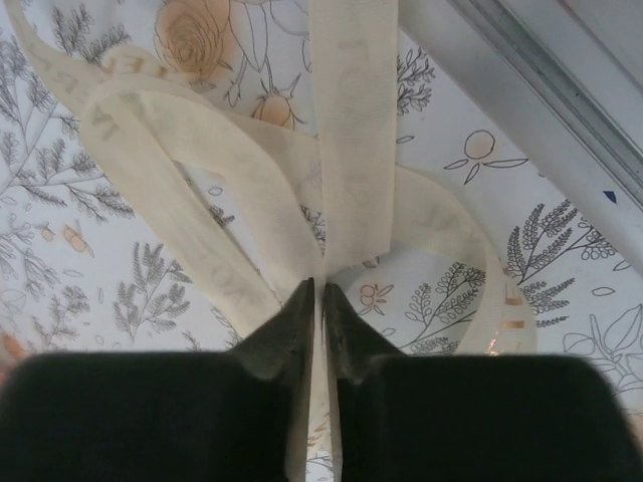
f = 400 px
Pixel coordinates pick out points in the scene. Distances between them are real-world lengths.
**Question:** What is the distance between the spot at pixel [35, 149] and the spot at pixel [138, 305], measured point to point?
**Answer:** 0.085 m

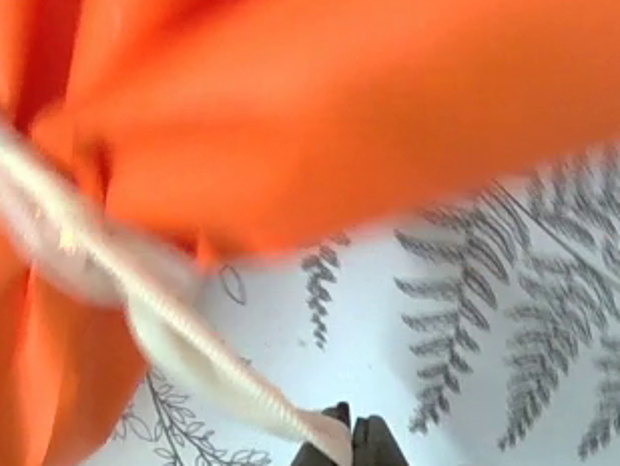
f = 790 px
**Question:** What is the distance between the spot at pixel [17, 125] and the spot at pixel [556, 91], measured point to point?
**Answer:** 0.092 m

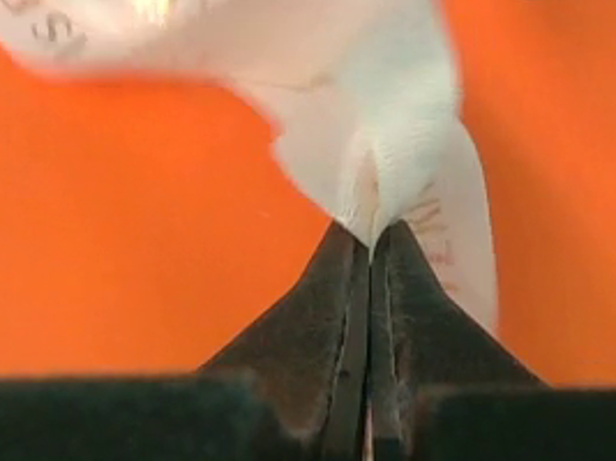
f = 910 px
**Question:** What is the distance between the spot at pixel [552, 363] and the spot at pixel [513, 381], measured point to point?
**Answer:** 0.146 m

